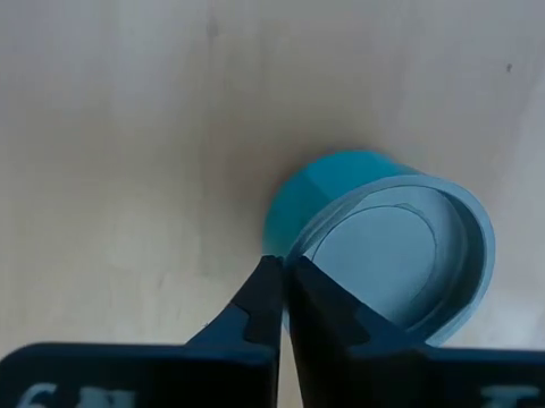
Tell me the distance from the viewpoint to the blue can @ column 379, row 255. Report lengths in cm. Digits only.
13.0

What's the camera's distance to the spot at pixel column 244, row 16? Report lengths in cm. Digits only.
11.5

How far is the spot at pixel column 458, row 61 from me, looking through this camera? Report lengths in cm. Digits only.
12.9

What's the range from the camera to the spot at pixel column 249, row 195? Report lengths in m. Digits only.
0.135

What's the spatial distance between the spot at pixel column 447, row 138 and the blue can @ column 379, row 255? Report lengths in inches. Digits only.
2.0

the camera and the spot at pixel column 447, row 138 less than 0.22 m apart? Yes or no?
yes

